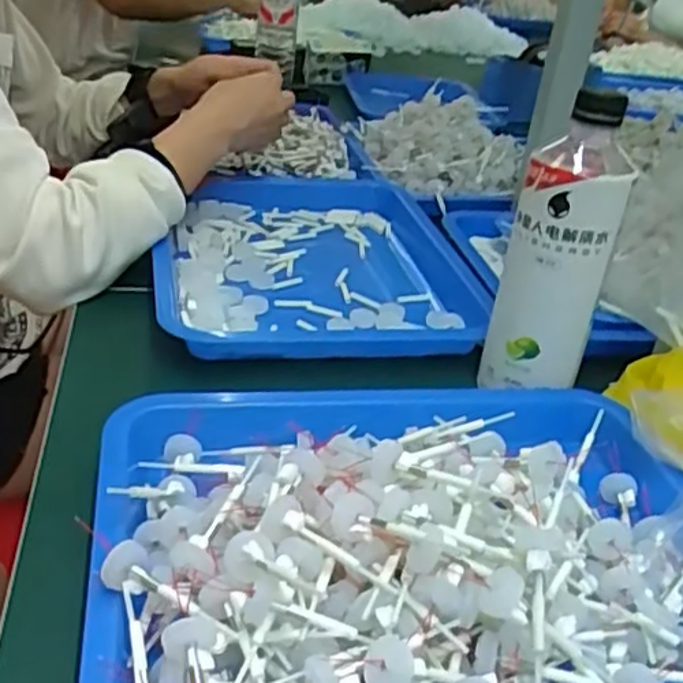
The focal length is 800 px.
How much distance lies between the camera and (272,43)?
1.295m

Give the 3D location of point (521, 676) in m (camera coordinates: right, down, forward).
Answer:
(0.075, 0.140, 0.331)

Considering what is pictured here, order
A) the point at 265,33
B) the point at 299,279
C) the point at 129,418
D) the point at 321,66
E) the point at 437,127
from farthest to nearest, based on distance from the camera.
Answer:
the point at 321,66
the point at 265,33
the point at 437,127
the point at 299,279
the point at 129,418

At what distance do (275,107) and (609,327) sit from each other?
0.377 m

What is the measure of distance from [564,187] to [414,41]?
156.8cm

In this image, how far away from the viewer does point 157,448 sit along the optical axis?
0.462 metres

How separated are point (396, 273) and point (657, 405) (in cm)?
32.2

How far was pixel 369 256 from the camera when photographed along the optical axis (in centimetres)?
76.9

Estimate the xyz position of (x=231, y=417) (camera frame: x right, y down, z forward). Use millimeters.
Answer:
(-66, 46, 481)

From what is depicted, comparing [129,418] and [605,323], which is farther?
[605,323]

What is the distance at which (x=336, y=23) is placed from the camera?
1.839 metres

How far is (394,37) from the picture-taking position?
190.2 cm

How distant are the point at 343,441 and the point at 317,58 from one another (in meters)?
1.139

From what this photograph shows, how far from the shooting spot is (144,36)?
1.586 m

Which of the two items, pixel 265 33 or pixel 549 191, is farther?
pixel 265 33

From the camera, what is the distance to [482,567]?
13.10 inches

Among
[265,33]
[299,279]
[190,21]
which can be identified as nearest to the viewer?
[299,279]

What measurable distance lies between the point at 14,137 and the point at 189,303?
0.588 ft

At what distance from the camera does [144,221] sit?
65.8cm

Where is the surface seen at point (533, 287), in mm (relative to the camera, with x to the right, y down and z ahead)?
(124, -35, 519)

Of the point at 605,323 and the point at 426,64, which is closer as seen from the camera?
the point at 605,323

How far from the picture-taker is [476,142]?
914mm

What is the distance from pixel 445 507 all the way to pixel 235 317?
304mm
